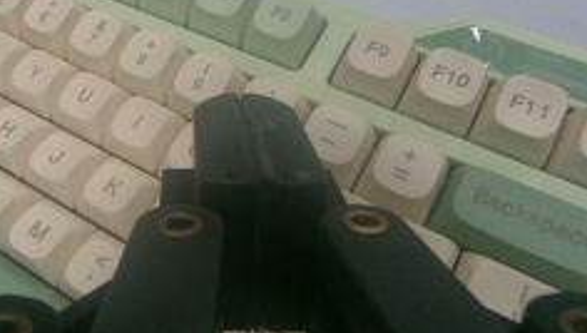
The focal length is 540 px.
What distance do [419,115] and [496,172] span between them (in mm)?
24

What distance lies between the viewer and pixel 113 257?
12.5 centimetres

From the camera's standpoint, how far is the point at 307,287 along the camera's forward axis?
7.6 cm

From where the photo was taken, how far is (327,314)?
72mm

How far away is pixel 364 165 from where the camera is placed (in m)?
0.138

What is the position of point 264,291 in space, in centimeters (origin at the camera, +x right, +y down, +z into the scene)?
(-0.4, 1.7, 7.5)

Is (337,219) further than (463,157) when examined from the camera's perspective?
No

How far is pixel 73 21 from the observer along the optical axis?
155mm

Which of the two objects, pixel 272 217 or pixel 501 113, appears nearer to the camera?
pixel 272 217

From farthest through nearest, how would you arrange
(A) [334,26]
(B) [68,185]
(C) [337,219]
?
1. (A) [334,26]
2. (B) [68,185]
3. (C) [337,219]

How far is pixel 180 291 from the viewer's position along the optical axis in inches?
2.13

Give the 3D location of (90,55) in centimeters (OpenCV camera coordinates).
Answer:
(-5.8, -3.2, 14.8)

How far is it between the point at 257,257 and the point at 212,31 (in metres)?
0.100

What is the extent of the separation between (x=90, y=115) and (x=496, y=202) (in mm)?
102

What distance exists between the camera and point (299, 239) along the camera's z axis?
7.3cm

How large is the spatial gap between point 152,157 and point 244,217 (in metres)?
0.074

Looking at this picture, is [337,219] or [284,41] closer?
[337,219]

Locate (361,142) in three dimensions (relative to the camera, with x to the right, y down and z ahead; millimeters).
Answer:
(16, -6, 136)

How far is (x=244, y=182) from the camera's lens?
2.69 inches

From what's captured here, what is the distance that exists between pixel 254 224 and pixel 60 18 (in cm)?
11.7

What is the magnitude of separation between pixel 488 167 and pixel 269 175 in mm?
86

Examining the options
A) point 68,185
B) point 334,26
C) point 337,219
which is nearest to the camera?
point 337,219

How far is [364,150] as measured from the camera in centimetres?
13.7
